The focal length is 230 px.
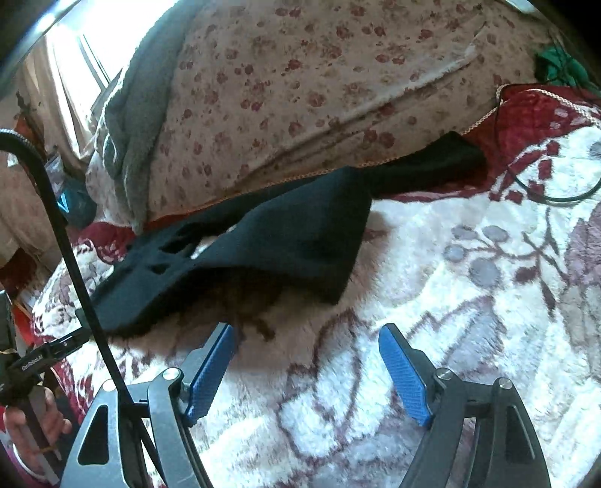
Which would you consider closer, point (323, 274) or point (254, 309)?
point (323, 274)

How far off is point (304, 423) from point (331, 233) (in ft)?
0.38

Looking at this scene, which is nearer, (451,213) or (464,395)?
(464,395)

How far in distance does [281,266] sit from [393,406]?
97 mm

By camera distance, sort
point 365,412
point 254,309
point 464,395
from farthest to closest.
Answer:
1. point 254,309
2. point 365,412
3. point 464,395

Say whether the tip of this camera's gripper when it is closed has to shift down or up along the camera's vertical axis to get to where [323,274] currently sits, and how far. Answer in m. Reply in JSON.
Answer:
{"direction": "up", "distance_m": 0.032}

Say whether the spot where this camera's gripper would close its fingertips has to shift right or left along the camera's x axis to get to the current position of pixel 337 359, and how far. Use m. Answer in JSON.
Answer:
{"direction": "right", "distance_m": 0.019}

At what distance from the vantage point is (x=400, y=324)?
0.421 feet

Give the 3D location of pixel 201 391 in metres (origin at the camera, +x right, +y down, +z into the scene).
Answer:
(-0.036, 0.045, 0.069)

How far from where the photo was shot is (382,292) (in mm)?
148

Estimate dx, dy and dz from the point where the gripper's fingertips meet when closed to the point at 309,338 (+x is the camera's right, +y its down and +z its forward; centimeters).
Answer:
(0.3, 0.9, 1.2)

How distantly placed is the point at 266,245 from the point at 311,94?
1.036ft

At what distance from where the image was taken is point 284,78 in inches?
12.06

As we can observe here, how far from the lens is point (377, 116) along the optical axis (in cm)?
27.6

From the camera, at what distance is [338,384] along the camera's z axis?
0.377ft

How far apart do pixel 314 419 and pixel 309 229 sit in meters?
0.11

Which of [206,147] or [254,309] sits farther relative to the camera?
[206,147]

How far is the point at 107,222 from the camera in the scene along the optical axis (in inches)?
22.35

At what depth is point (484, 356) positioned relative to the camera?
0.298 feet

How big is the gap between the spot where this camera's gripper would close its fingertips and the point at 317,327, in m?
0.02

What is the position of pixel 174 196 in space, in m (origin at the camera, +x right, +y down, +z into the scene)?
(-0.297, -0.163, 0.463)

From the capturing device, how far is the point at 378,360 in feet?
0.39

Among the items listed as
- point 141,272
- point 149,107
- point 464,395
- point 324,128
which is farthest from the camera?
point 149,107

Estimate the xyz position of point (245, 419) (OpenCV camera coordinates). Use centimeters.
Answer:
(-3.4, 9.0, 11.3)

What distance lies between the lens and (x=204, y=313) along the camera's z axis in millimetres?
189

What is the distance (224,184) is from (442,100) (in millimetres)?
408

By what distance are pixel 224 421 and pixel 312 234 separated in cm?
13.0
